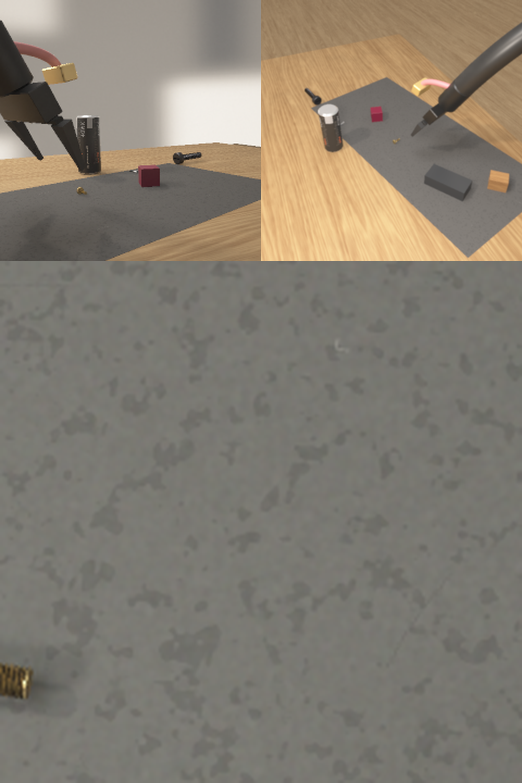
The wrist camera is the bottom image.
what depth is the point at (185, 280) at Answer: 215mm.
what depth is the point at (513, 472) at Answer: 204mm.
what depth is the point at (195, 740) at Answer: 185mm.
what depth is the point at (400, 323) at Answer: 214mm.
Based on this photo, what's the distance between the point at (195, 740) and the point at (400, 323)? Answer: 76mm.
